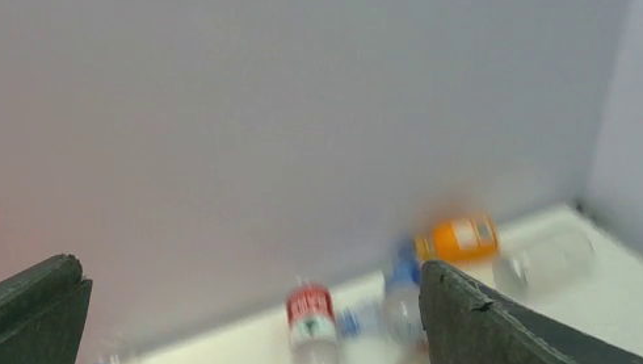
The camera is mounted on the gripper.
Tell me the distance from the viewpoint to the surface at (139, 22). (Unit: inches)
~22.2 in.
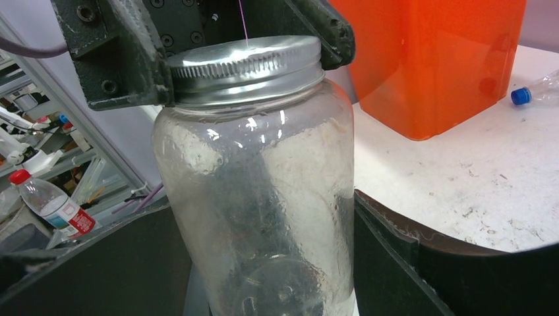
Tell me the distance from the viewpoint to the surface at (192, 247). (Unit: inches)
~3.8 in.
